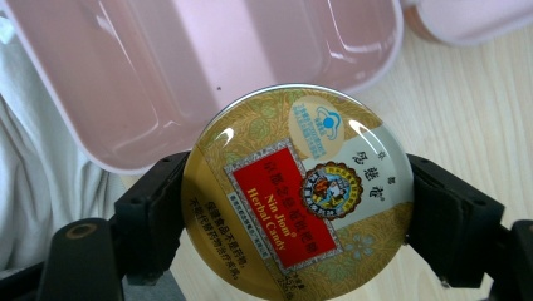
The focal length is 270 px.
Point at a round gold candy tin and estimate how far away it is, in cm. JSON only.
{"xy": [297, 191], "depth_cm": 7.0}
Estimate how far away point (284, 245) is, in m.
0.074
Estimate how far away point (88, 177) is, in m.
0.314
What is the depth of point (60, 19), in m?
0.234
